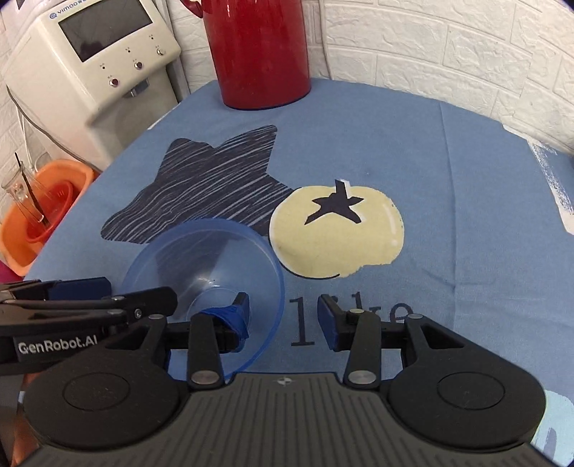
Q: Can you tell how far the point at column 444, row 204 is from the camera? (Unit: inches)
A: 8 in
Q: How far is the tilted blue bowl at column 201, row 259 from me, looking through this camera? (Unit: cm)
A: 18 cm
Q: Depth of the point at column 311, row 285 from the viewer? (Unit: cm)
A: 18 cm
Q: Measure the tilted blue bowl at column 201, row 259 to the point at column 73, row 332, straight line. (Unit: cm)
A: 11 cm
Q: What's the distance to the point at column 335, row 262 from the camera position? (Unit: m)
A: 0.19 m
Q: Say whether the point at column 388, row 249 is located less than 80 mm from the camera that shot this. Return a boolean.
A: False
